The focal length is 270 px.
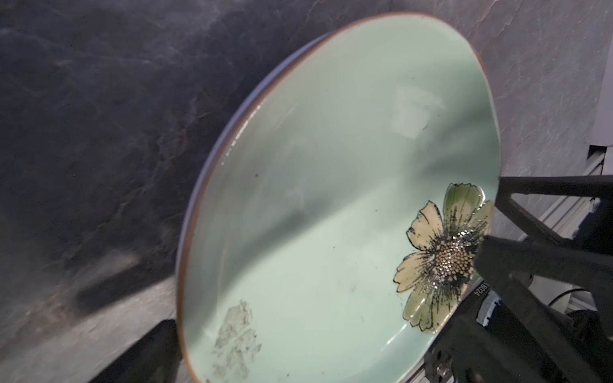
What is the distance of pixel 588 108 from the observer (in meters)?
0.319

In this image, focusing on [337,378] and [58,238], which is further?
[337,378]

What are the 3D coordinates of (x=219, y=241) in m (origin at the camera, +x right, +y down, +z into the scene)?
(-0.030, 0.016, 0.096)

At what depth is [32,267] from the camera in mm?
93

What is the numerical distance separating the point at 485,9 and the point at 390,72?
0.123m

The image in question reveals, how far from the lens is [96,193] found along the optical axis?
0.096 m

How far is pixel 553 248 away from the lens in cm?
10.7

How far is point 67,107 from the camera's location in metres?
0.086

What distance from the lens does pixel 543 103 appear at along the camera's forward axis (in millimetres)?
254

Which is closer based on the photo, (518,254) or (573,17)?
(518,254)

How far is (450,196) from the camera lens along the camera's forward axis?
6.72 inches

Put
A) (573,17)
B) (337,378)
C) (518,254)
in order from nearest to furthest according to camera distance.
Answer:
1. (518,254)
2. (337,378)
3. (573,17)

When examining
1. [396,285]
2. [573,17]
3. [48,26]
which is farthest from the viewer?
[573,17]

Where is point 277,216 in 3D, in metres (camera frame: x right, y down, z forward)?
(-0.012, 0.010, 0.117)

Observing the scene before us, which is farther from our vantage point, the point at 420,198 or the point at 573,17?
the point at 573,17

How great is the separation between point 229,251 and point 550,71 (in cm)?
31.9

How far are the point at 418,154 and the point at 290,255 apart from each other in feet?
0.287

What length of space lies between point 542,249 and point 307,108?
0.106m

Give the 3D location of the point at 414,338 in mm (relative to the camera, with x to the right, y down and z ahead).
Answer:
(72, 91, 184)

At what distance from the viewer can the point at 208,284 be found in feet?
0.311

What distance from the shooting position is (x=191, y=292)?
86mm

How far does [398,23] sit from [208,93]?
0.076 m
